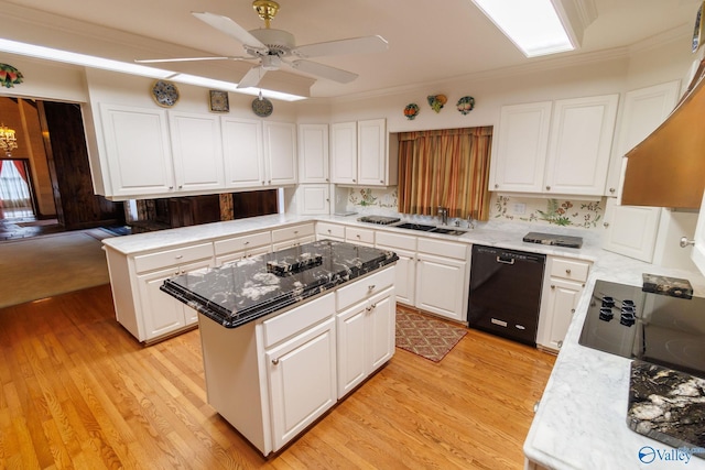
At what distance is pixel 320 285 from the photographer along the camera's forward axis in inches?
71.9

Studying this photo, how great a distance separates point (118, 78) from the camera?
9.30 ft

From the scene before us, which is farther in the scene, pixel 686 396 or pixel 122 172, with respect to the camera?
pixel 122 172

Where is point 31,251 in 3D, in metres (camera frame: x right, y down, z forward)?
(-5.65, 0.29, 5.77)

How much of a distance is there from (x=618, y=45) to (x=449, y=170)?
1675 millimetres

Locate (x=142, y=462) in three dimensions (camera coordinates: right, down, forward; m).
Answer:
(-1.15, 1.25, 1.79)

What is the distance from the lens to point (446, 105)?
11.3ft

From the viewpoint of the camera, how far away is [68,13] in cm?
209

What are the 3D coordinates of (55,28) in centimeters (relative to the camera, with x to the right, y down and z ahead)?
(-196, -136, 216)

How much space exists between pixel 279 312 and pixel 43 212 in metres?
11.1

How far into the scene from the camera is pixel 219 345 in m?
1.85

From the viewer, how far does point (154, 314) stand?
2.90 m

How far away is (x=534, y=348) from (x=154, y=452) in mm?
2905

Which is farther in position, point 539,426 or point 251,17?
point 251,17

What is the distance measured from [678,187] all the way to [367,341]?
1.84 meters

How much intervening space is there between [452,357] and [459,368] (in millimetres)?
151

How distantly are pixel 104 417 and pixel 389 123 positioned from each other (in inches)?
144

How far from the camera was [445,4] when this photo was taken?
1846mm

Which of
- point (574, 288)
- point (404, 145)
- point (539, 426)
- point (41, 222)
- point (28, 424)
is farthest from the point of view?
point (41, 222)

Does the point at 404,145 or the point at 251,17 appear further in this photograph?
the point at 404,145

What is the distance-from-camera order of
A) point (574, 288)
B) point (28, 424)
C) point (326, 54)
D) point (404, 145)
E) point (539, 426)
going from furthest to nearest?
point (404, 145), point (574, 288), point (28, 424), point (326, 54), point (539, 426)

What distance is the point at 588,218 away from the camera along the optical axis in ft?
9.78

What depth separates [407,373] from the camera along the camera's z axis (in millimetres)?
2561
